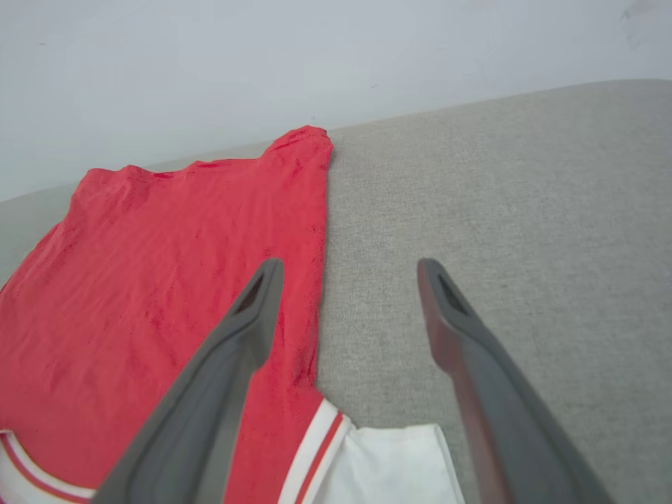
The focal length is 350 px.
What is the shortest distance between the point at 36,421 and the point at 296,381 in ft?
0.602

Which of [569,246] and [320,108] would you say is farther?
[320,108]

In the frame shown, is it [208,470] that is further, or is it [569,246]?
[569,246]

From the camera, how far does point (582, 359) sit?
0.168 m

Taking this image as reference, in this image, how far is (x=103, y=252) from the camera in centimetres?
32.7

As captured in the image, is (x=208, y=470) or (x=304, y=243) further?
(x=304, y=243)

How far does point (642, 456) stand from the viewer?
0.454 ft

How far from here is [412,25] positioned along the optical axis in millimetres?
460

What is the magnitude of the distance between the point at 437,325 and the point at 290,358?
0.422ft

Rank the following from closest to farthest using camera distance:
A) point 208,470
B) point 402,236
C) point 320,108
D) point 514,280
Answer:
point 208,470, point 514,280, point 402,236, point 320,108

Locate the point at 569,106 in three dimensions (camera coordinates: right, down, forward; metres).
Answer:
(0.235, -0.147, 0.328)

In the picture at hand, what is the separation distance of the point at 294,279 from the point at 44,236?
1.085ft

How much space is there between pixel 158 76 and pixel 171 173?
0.245 meters

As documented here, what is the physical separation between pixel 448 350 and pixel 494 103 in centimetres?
37.4

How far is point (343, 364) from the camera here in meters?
0.195

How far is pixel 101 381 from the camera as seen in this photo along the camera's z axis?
9.00 inches

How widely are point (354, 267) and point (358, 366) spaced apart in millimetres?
71

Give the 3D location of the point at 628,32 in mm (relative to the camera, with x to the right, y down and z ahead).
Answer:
(406, -305, 437)

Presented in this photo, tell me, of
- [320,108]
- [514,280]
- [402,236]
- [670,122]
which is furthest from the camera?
[320,108]

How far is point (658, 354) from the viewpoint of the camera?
161 mm

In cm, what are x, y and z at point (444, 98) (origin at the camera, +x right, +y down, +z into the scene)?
(17.0, -24.2, 52.6)

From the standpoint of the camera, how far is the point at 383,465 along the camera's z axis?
0.521 ft

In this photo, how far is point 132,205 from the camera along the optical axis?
1.228 feet
